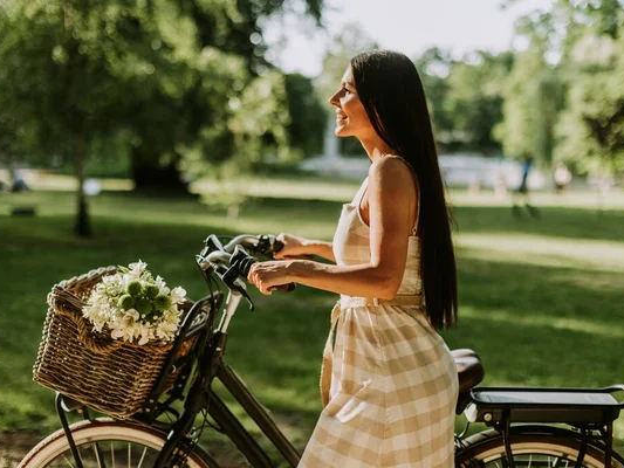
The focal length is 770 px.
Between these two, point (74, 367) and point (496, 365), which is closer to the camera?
point (74, 367)

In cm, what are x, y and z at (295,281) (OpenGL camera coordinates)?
(-4, -13, -206)

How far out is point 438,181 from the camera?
84.0 inches

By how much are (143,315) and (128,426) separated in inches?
17.6

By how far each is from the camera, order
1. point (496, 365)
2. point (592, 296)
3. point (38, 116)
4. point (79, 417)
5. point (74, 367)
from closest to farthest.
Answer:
point (74, 367), point (79, 417), point (496, 365), point (592, 296), point (38, 116)

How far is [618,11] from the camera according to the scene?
1465 cm

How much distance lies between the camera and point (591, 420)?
2.31 m

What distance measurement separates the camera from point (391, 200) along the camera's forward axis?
2.03 m

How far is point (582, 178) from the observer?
54.3 metres

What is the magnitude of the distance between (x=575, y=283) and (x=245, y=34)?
19.1 meters

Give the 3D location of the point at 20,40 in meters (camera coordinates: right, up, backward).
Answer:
(-4.76, 3.17, -12.55)

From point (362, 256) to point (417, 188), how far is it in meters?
0.24

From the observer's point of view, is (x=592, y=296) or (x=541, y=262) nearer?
(x=592, y=296)

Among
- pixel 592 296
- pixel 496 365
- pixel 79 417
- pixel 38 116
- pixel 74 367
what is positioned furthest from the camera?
pixel 38 116

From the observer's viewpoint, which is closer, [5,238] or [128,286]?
[128,286]

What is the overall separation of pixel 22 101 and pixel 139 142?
216 centimetres

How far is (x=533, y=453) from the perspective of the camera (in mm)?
2432

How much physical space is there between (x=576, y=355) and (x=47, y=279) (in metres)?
6.75

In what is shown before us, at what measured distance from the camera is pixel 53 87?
42.7 ft

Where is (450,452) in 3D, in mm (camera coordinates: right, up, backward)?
(402, -635, -2255)

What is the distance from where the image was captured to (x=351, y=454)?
6.95 ft

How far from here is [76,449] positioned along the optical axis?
2.32 m

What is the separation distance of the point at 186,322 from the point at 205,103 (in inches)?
548
